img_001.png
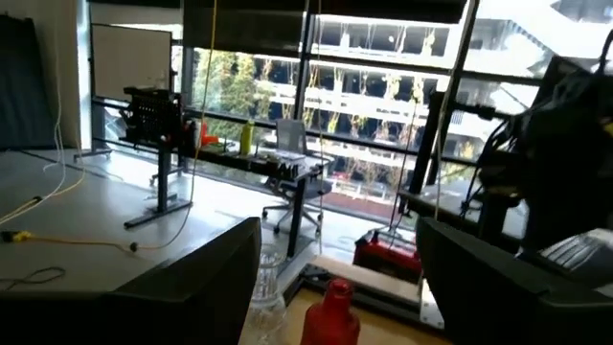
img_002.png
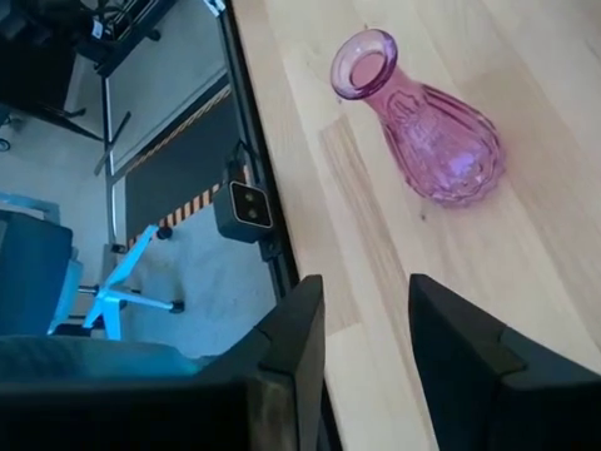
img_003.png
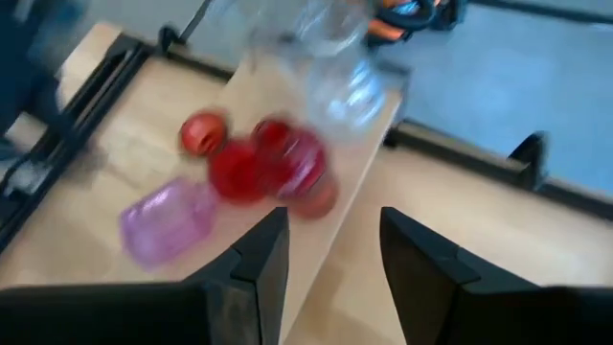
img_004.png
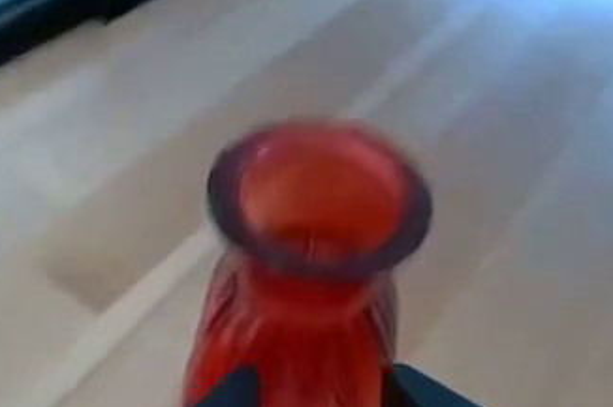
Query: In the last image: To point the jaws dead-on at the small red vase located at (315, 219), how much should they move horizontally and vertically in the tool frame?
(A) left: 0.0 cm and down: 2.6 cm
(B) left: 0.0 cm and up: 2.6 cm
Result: B
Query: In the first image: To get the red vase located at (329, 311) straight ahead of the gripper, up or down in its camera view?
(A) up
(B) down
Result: B
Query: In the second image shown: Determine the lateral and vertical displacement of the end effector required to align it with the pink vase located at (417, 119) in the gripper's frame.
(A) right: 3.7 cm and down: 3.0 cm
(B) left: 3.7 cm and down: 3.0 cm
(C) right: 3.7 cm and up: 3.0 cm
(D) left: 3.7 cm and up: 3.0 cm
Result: C
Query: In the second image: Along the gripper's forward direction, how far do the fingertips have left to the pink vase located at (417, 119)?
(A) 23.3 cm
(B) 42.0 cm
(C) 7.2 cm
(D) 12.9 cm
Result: D
